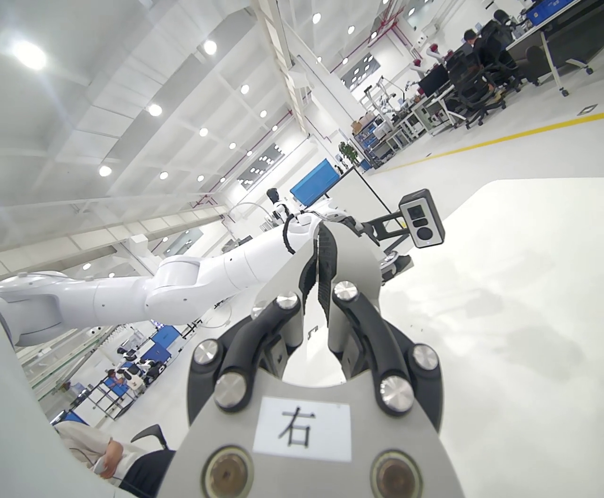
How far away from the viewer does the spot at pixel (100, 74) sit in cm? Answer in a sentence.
From the look of it, the spot at pixel (100, 74) is 254 cm from the camera.
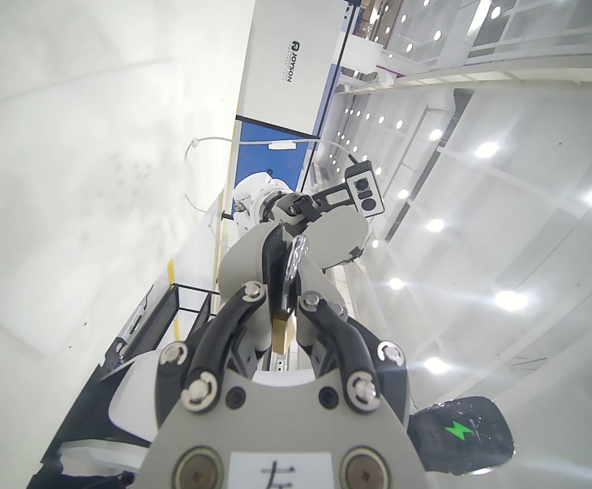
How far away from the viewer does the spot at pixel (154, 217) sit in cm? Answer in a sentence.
From the look of it, the spot at pixel (154, 217) is 32 cm from the camera.
